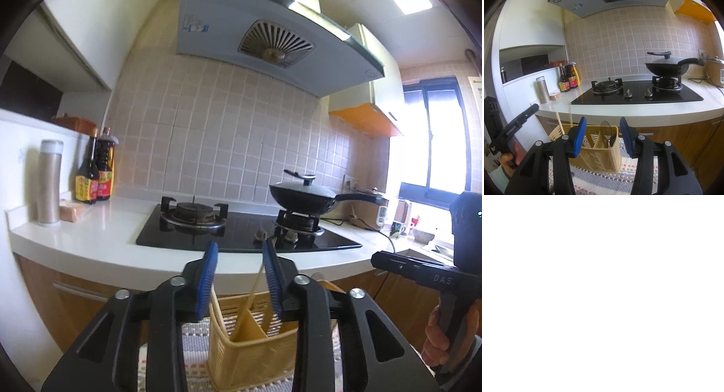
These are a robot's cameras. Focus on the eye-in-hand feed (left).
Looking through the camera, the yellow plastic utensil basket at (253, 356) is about 13.8 centimeters away.
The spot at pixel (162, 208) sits 57.5 centimeters from the camera.
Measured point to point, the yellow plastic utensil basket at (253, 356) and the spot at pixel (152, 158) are 84.1 centimeters apart.
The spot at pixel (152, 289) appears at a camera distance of 27.0 centimeters.
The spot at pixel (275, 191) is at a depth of 71.1 centimeters.
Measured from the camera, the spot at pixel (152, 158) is 78.1 centimeters away.
